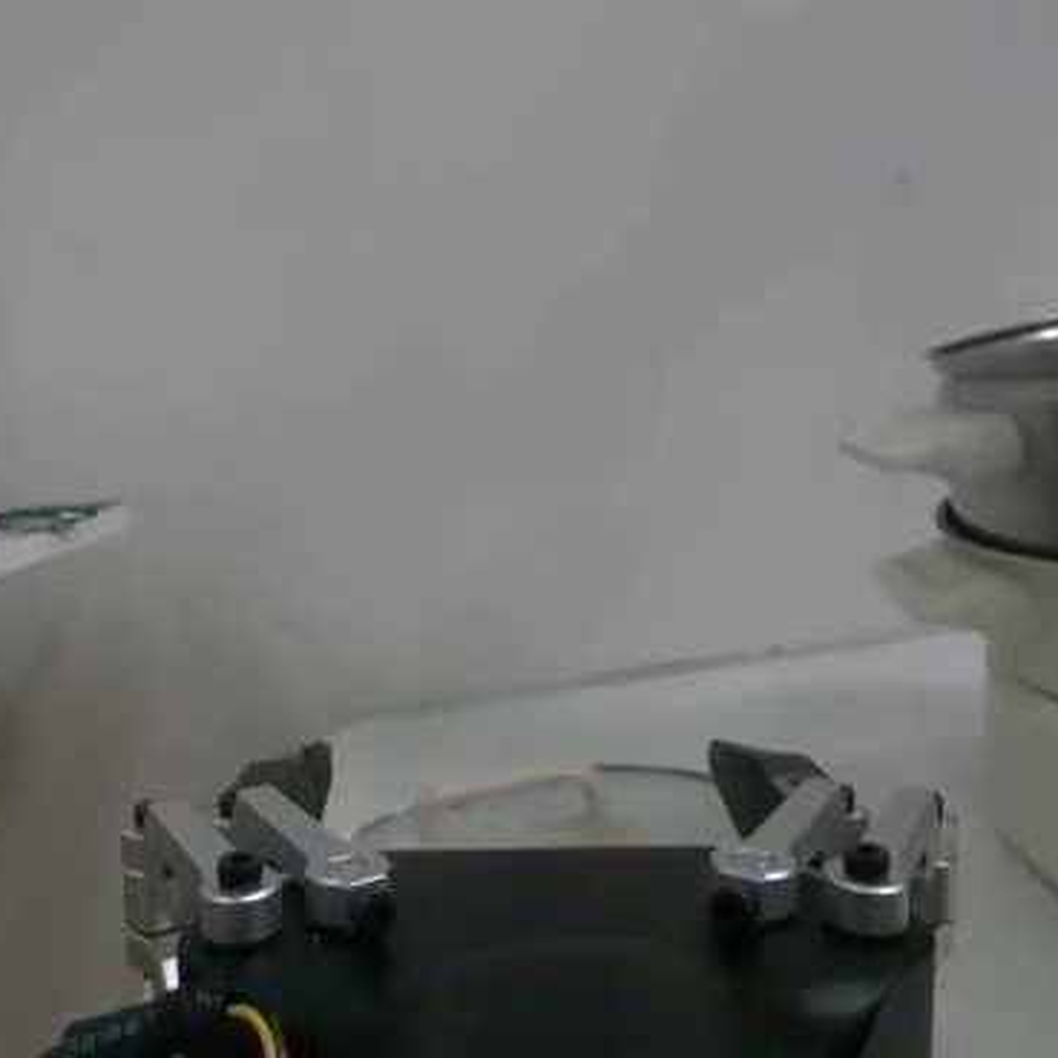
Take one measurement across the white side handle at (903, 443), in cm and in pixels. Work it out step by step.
Actual size: about 6.8 cm
Edges: (840, 439), (1021, 452)
Apparent size = sqrt((1021 - 840)^2 + (452 - 439)^2) = 181 px
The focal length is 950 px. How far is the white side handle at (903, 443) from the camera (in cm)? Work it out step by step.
Depth = focal length * actual size / apparent size = 950 * 6.8 / 181 = 35.7 cm
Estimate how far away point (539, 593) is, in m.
0.74
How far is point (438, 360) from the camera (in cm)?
72.3
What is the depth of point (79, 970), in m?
0.86
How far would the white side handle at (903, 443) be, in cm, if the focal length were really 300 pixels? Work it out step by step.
Depth = focal length * actual size / apparent size = 300 * 6.8 / 181 = 11.3 cm
